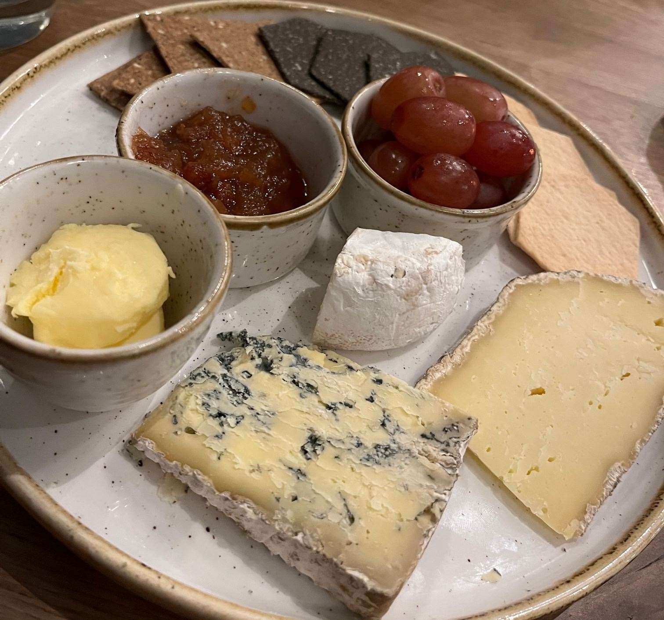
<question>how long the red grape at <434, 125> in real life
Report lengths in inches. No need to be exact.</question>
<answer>1 inch</answer>
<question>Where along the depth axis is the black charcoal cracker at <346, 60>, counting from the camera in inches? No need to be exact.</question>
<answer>13 inches</answer>
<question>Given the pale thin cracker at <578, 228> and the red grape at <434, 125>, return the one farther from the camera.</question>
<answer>the pale thin cracker</answer>
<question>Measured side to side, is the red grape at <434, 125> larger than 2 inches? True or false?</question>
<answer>false</answer>
